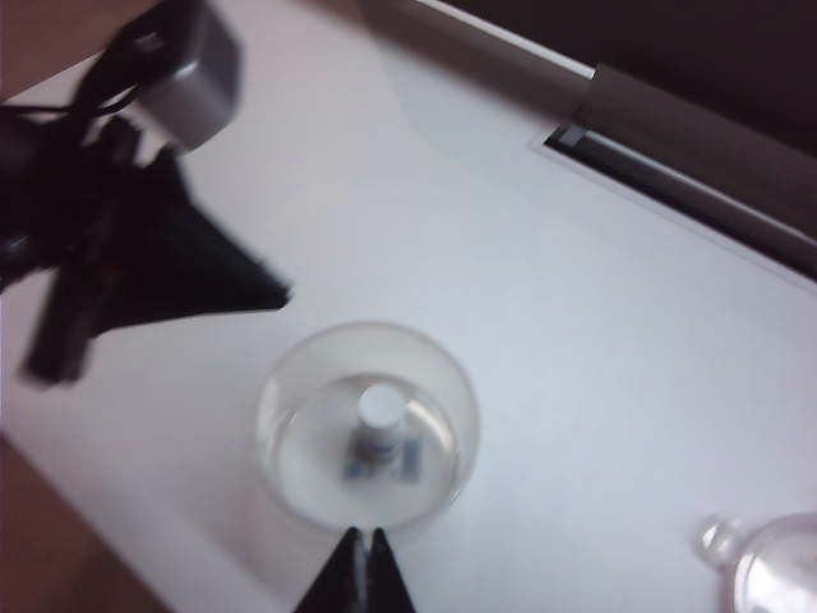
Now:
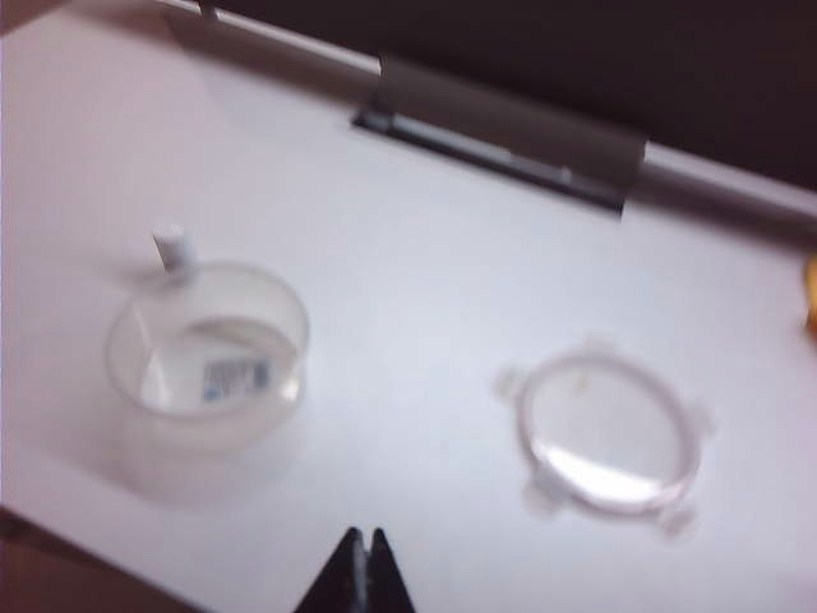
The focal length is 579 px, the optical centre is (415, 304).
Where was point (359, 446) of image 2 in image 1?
[516, 583]
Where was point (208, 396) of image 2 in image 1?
[350, 473]
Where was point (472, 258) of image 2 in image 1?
[682, 347]
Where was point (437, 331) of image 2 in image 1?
[628, 442]
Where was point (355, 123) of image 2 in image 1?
[550, 143]
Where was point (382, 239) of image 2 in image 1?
[569, 301]
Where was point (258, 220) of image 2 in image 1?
[428, 253]
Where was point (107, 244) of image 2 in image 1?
[266, 259]
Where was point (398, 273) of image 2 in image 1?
[586, 352]
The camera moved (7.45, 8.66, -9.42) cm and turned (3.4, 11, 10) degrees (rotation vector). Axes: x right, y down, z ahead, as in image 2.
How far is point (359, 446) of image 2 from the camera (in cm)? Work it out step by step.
Same point in image 1: (516, 583)
Lens distortion: small
With the camera's turn undone = (516, 583) rotated by (-3.4, -11, -10) degrees = (456, 607)
Shift in y = 607 - 446 = 161 px
Pixels from centre = 607 - 304 = 303 px
Depth = (focal length * move down - pixels from centre * move ahead) / shift = (579 * 8.66 - 303 * (-9.42)) / 161 = (5014.14 - (-2854.26)) / 161 = 7868.4 / 161 = 48.9 cm
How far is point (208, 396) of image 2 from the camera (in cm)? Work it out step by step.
Same point in image 1: (350, 473)
Lens distortion: small
With the camera's turn undone = (350, 473) rotated by (-3.4, -11, -10) degrees = (267, 537)
Shift in y = 537 - 396 = 141 px
Pixels from centre = 537 - 304 = 233 px
Depth = (focal length * move down - pixels from centre * move ahead) / shift = (579 * 8.66 - 233 * (-9.42)) / 141 = (5014.14 - (-2194.86)) / 141 = 7209 / 141 = 51.1 cm
